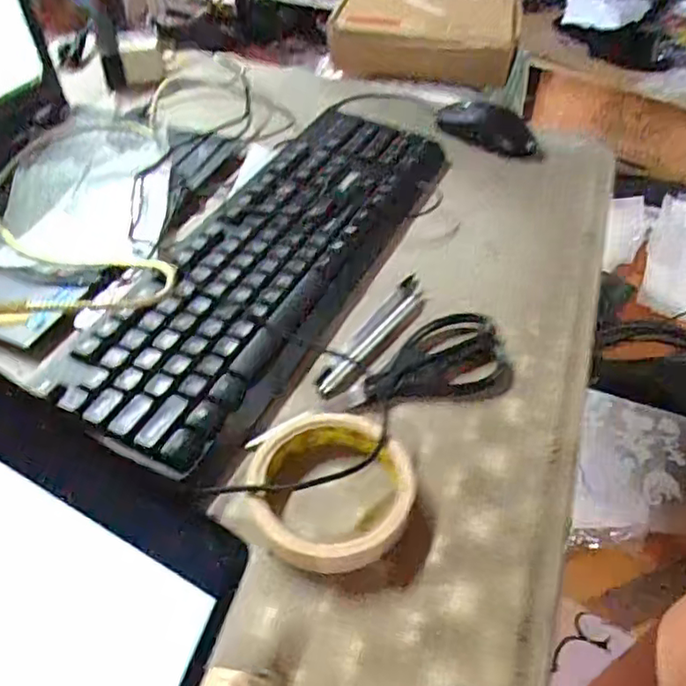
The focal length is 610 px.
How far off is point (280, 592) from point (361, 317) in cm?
21.1

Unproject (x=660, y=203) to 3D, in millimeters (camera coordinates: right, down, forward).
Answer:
(1055, -464, 2012)

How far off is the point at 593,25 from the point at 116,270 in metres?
2.067

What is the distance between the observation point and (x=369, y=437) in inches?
14.64

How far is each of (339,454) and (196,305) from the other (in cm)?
15.0

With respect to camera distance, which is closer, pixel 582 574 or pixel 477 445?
pixel 477 445

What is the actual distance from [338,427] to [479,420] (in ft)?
0.314

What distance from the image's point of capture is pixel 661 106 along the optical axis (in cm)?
191.3

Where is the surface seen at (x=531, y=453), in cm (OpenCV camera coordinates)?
(11.8, 6.9, 38.3)

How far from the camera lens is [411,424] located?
394 mm

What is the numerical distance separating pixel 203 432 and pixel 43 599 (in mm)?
136

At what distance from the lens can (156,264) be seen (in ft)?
1.526

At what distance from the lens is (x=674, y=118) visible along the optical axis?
1959mm

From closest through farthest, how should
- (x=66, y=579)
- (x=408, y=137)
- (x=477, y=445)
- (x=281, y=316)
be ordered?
(x=66, y=579)
(x=477, y=445)
(x=281, y=316)
(x=408, y=137)

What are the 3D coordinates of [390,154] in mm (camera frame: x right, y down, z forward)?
(45, -180, 586)

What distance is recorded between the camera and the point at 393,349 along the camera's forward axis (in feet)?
1.444

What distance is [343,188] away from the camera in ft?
1.828

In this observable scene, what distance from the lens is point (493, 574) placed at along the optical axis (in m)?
0.326

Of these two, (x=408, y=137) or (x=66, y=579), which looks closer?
(x=66, y=579)

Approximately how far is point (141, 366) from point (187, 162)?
11.11 inches

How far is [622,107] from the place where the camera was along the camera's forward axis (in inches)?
72.78

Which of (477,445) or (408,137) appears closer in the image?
(477,445)

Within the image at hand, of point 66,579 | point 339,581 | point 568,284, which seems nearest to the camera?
point 66,579
